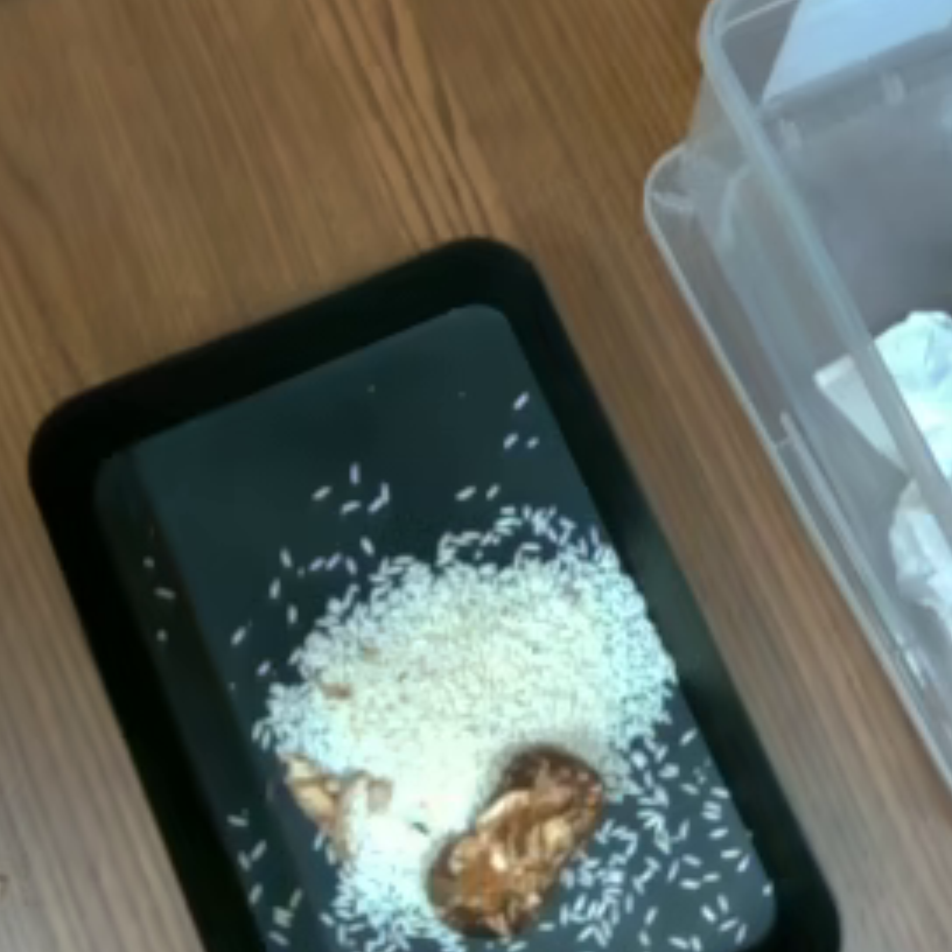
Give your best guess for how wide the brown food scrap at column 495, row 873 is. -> 0.034 metres.
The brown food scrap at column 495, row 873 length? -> 0.069 metres.
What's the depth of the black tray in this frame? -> 0.424 metres.
